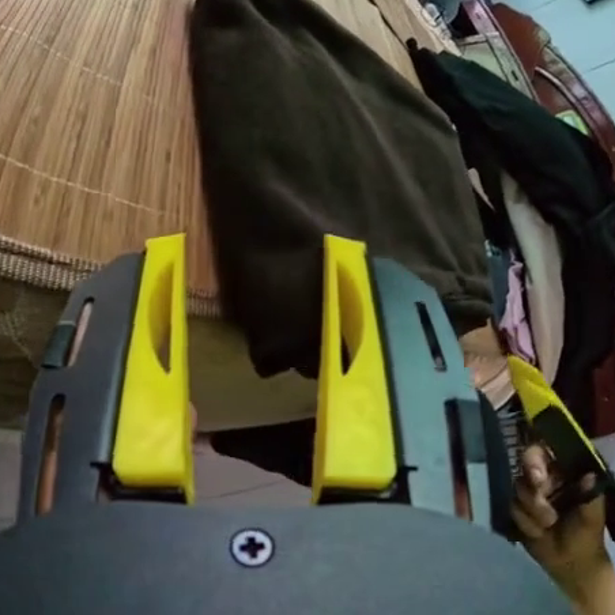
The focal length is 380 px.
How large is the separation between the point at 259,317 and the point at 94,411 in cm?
10.6

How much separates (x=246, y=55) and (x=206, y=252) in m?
0.12

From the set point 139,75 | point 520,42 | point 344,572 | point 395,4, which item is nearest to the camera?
point 344,572

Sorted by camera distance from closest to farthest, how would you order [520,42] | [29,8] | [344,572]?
[344,572] → [29,8] → [520,42]

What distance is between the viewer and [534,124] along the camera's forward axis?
0.78 meters

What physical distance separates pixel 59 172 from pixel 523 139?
93.6 cm

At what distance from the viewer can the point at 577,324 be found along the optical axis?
0.80m

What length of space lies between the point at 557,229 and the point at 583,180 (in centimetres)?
15.6

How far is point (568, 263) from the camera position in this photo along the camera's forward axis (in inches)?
30.38

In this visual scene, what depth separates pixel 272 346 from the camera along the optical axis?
0.17m

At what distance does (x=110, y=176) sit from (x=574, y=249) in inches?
36.28

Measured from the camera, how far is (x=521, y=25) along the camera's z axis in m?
1.54

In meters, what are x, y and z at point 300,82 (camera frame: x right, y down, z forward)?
(-0.001, -0.135, 0.207)

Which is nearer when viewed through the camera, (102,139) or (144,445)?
(144,445)

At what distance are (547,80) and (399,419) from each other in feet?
7.00

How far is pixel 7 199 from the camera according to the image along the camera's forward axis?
0.349 ft

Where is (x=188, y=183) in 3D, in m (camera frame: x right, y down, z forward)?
(-0.059, -0.062, 0.179)

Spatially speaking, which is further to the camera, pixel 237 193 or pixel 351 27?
pixel 351 27

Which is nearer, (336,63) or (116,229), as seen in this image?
(116,229)

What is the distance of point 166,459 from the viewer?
6.5 centimetres

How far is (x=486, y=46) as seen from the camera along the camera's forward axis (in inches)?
61.05

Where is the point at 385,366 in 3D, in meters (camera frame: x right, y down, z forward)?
(0.018, 0.013, 0.086)

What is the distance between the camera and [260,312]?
0.17 metres
